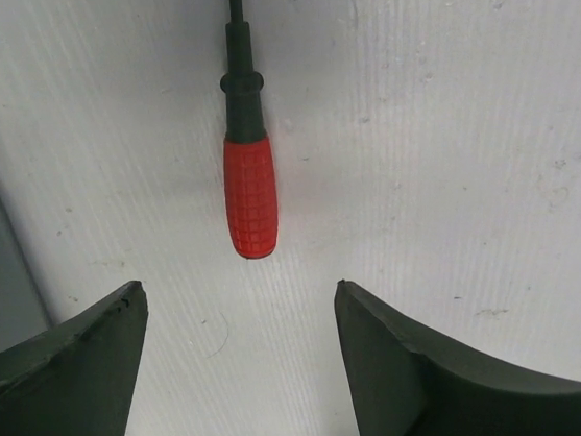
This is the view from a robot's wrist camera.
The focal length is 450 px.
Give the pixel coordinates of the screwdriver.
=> 249,203
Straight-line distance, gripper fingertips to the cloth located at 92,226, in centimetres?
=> not in view
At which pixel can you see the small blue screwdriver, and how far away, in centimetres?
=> no small blue screwdriver in view
